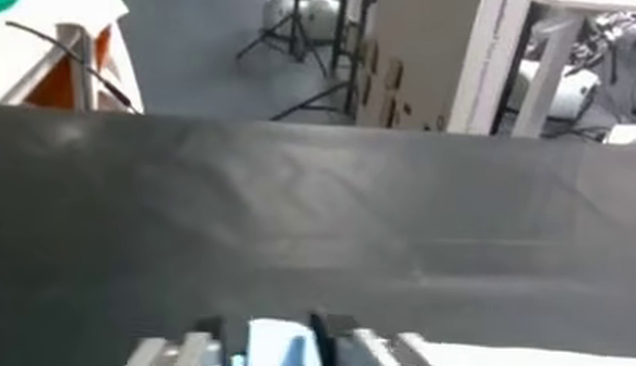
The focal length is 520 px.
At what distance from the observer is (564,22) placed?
1.241 m

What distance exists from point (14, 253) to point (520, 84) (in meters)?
2.811

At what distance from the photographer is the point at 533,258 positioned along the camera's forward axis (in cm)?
33.5

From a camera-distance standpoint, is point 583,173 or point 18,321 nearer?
point 18,321

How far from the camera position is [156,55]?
3.115 meters

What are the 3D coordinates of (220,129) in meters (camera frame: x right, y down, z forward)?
(-0.082, -0.044, 0.427)

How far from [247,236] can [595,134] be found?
2.906 meters

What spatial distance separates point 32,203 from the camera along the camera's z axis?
0.304 metres

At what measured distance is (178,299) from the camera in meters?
0.257

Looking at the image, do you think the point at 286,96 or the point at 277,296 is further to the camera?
the point at 286,96

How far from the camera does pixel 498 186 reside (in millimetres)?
410

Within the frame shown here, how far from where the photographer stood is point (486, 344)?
26.4cm

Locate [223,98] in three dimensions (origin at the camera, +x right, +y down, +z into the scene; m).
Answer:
(-0.493, -0.439, 2.659)

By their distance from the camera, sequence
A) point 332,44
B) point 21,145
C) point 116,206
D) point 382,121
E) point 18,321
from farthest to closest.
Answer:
point 332,44
point 382,121
point 21,145
point 116,206
point 18,321

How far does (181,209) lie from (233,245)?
0.049 metres

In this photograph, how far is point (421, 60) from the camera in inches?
56.34

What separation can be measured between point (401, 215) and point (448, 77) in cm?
99.7

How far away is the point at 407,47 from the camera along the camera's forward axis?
1514 mm

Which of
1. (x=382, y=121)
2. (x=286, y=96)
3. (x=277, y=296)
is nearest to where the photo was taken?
(x=277, y=296)

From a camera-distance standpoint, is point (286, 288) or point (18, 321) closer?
point (18, 321)

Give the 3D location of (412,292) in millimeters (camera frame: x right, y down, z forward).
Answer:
(51, 60, 289)

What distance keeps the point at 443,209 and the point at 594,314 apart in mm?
110

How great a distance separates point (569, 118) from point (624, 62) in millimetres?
1563
